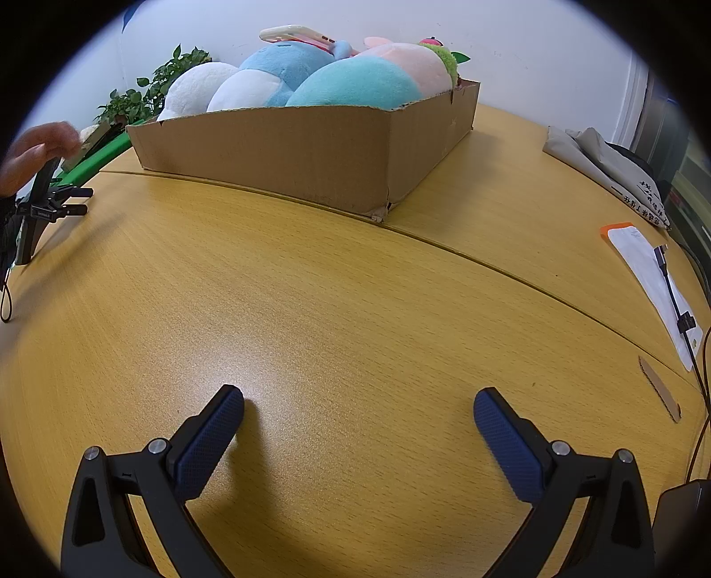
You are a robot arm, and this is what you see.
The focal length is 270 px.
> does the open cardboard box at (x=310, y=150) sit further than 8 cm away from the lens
yes
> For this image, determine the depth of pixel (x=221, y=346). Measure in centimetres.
13.7 cm
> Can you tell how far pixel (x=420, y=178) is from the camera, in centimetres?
22.4 cm
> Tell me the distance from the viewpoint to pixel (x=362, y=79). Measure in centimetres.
13.3 cm
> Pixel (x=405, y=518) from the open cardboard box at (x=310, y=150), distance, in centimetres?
21.4 cm
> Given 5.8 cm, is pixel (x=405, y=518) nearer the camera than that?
no
